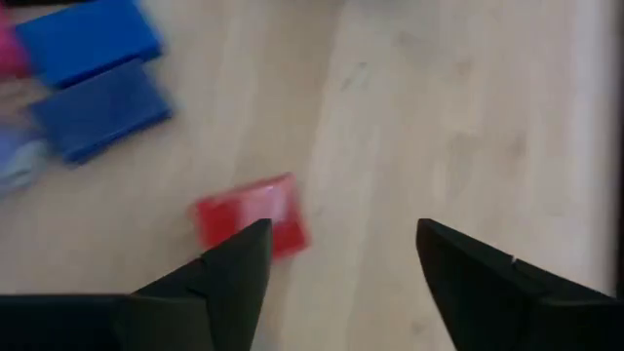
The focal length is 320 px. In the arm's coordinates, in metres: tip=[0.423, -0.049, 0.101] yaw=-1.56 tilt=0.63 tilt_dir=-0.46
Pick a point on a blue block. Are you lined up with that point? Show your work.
Blue block: at (111, 105)
Where the gripper would land if lowered straight down: (294, 233)
Gap right in the image ≈ -0.094 m
Gap up in the image ≈ 0.063 m
Image right, in the arm's axes = (cos(yaw), sin(yaw)) = (cos(-1.56), sin(-1.56)) = (0.011, -1.000)
Image up, in the arm's axes = (-sin(yaw), cos(yaw)) = (1.000, 0.011)
Move = gap right * image right + gap up * image up = -0.094 * (0.011, -1.000) + 0.063 * (1.000, 0.011) = (0.062, 0.095) m
Target = tip + move = (0.423, -0.049) + (0.062, 0.095) = (0.485, 0.046) m
Distance to move = sqrt(0.062^2 + 0.095^2) = 0.113 m
Lined up (within 0.02 m)? 0.113 >= 0.02, so no
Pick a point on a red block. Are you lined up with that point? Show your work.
Red block: at (265, 199)
Where the gripper would land if lowered straight down: (294, 233)
Gap right in the image ≈ -0.016 m
Gap up in the image ≈ 0.018 m
Image right, in the arm's axes = (cos(yaw), sin(yaw)) = (cos(-1.56), sin(-1.56)) = (0.011, -1.000)
Image up, in the arm's axes = (-sin(yaw), cos(yaw)) = (1.000, 0.011)
Move = gap right * image right + gap up * image up = -0.016 * (0.011, -1.000) + 0.018 * (1.000, 0.011) = (0.018, 0.016) m
Target = tip + move = (0.423, -0.049) + (0.018, 0.016) = (0.441, -0.033) m
Distance to move = sqrt(0.018^2 + 0.016^2) = 0.024 m
Lined up (within 0.02 m)? 0.024 >= 0.02, so no
